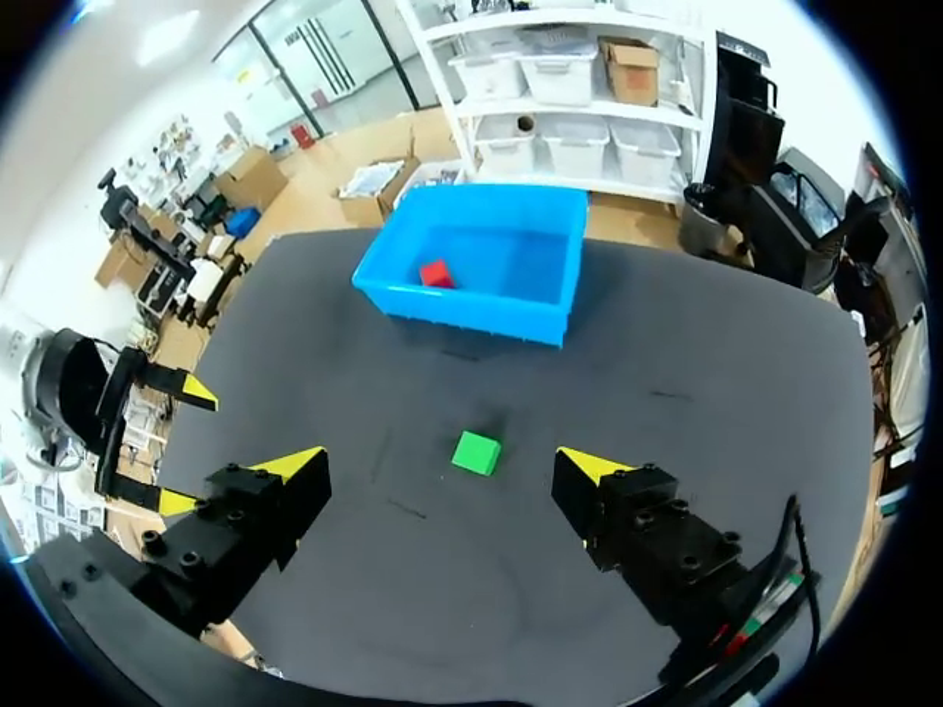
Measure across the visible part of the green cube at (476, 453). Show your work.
Physical size ≈ 3.3 cm
Edges: (457, 447), (497, 460)
Size in the image = √((497 - 457)² + (460 - 447)²) = 42 px
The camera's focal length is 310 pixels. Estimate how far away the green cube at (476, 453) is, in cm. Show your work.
Distance = focal length × physical size / size in the image = 310 × 3.3 / 42 = 24.4 cm
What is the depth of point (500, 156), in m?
1.264
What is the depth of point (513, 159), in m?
1.253
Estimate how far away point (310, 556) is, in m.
0.256
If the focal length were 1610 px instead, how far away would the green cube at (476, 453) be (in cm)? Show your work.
Distance = focal length × physical size / size in the image = 1610 × 3.3 / 42 = 126.5 cm
